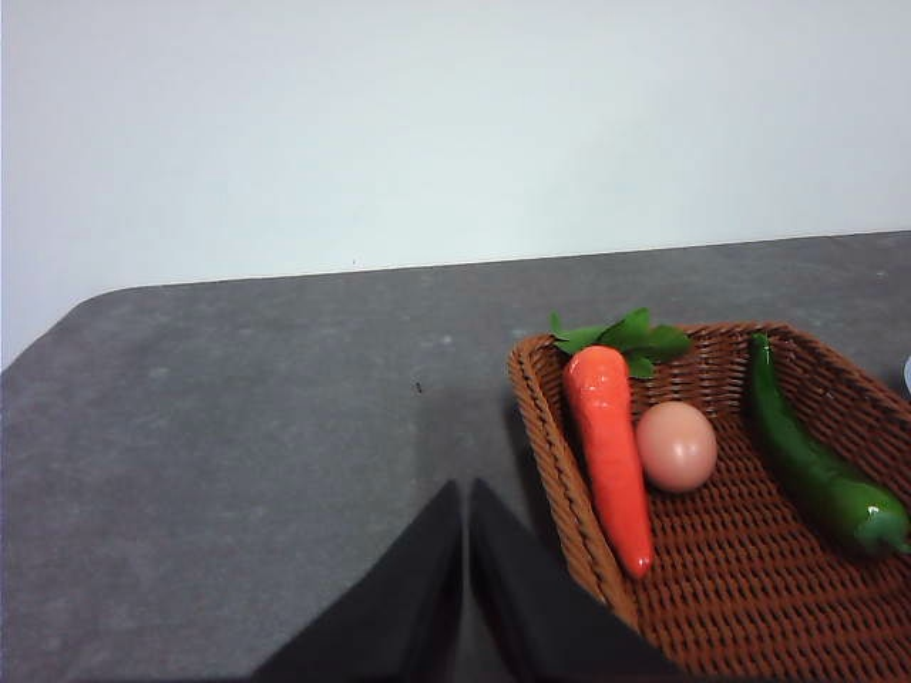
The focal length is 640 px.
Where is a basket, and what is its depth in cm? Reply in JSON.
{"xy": [745, 594], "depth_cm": 29.2}
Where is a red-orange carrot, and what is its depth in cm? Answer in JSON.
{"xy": [595, 373], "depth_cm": 37.1}
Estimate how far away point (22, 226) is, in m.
0.682
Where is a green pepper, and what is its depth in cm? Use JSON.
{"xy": [859, 512], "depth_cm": 29.3}
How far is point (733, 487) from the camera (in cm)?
36.0
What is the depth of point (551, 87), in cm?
67.8
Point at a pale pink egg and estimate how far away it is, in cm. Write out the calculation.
Location: (675, 437)
Edges: (666, 402), (688, 490)
Apparent size = √((688 − 666)² + (490 − 402)²) = 91 px
Actual size ≈ 4.9 cm
Depth = focal length × actual size ÷ apparent size = 640 × 4.9 ÷ 91 = 34.5 cm
